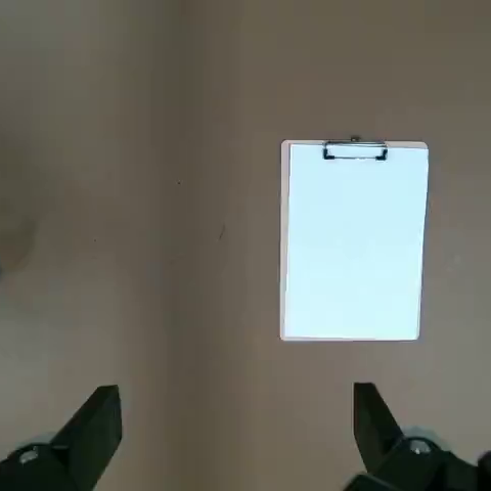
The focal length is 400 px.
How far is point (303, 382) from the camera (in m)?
0.630
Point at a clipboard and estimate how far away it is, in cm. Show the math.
Pixel: (353, 193)
Endpoints: (353, 339), (355, 137)
Size in the image = sqrt((355 - 353)^2 + (339 - 137)^2) = 202 px
True size: about 31.4 cm
Distance from the camera = focal length * true size / size in the image = 400 * 31.4 / 202 = 62.2 cm
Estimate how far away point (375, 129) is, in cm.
59.6
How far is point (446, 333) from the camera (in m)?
0.627
